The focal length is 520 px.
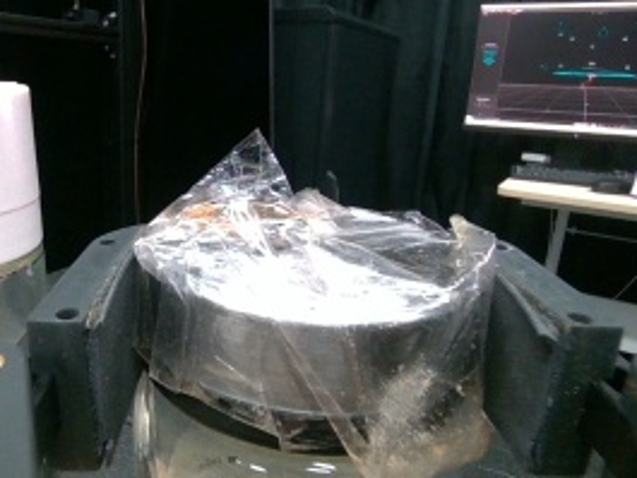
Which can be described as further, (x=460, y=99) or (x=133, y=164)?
(x=460, y=99)

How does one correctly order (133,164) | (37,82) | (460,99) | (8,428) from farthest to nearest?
(460,99)
(133,164)
(37,82)
(8,428)

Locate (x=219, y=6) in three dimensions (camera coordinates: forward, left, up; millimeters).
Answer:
(1254, 244, 576)

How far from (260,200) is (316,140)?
139.9cm

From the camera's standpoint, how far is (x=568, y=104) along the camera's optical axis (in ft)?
5.084

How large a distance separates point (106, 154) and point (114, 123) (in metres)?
0.089

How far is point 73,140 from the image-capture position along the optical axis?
125.7cm

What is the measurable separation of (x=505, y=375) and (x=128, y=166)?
1401 millimetres

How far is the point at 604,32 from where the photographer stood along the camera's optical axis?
148.6 centimetres

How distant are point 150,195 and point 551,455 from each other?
1.474m

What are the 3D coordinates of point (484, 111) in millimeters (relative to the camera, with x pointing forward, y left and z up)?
(1626, -488, 382)

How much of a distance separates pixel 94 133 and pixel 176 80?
25.8 centimetres

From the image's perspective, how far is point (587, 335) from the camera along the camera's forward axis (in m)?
0.071

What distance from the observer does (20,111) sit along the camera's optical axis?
13.7 cm

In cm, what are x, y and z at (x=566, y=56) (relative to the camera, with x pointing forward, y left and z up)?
(152.6, -67.7, 50.7)

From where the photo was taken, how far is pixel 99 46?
49.44 inches

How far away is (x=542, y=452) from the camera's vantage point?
0.075m

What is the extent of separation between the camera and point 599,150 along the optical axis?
1622 mm

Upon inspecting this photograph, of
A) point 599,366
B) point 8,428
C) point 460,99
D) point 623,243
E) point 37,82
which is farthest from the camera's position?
point 460,99

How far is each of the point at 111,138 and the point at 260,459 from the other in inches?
55.78

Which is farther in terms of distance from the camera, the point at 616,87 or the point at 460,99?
the point at 460,99

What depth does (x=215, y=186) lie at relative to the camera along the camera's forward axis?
8.0 centimetres

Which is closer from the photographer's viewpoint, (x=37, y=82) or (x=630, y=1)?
(x=37, y=82)
